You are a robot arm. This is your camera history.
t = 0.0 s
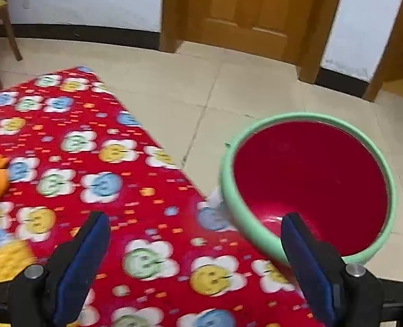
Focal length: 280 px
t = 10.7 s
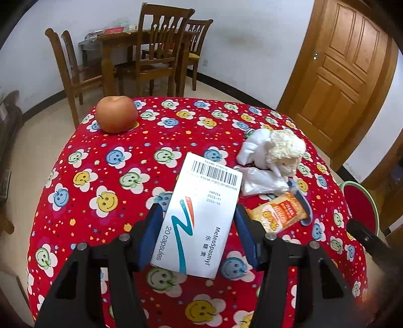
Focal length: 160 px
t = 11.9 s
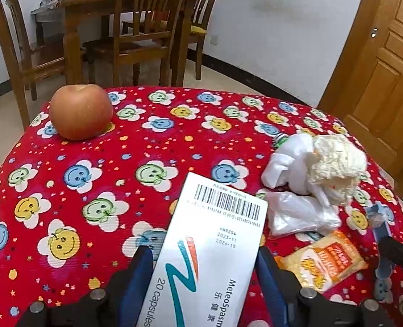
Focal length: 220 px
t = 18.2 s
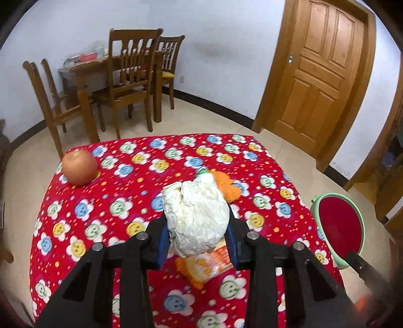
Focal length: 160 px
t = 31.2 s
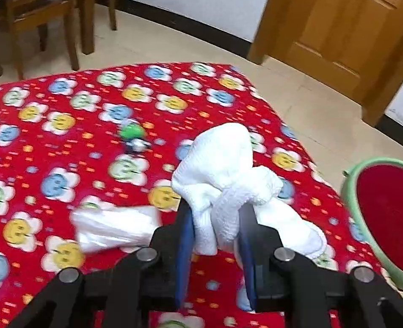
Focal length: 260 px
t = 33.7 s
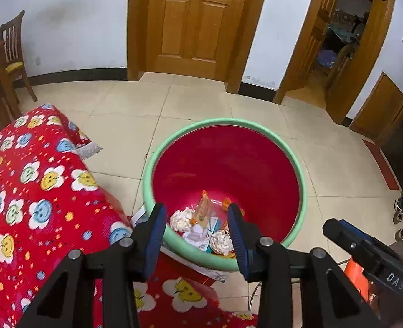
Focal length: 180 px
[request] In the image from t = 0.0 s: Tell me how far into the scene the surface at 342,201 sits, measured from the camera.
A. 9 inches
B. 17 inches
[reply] B
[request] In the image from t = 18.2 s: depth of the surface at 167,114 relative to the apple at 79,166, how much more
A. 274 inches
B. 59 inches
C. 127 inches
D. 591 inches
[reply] B
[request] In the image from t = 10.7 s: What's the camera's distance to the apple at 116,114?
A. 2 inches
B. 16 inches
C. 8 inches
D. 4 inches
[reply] C
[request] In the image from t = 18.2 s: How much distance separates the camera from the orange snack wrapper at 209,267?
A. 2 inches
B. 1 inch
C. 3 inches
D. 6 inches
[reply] D
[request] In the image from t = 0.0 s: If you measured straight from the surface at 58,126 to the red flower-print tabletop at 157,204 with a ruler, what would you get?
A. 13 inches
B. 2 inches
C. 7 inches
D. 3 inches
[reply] C
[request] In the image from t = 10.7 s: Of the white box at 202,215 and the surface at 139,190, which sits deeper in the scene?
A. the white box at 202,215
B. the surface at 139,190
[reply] B
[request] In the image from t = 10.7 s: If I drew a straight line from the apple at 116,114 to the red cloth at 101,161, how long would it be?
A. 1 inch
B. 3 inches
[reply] B
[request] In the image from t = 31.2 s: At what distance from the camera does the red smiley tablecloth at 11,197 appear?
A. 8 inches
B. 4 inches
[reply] A
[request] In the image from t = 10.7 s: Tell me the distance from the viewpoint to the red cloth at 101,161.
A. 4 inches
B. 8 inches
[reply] B
